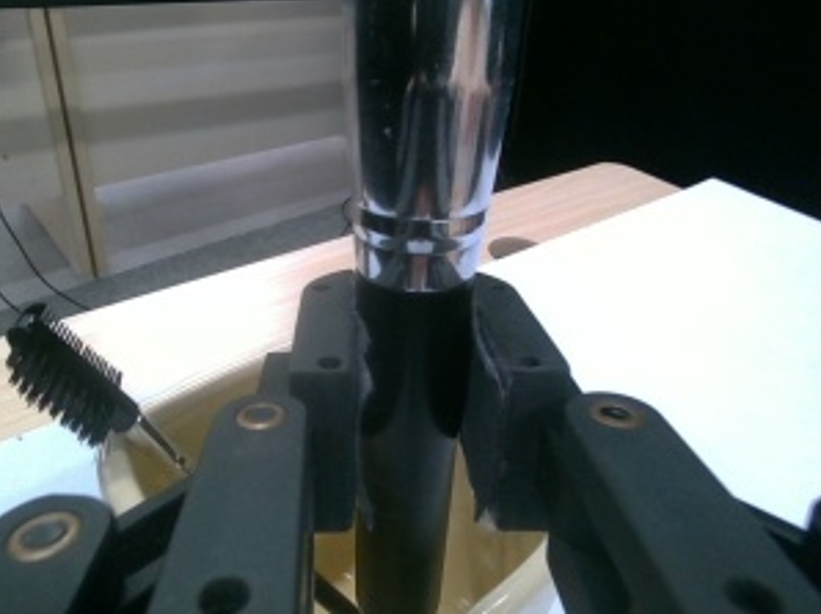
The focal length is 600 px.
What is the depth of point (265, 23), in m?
1.38
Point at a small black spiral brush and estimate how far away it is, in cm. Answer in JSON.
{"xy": [64, 378], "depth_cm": 10.8}
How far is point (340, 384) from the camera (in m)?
0.08
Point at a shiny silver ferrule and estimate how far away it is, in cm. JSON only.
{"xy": [433, 1], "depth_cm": 6.4}
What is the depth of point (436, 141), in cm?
7.1
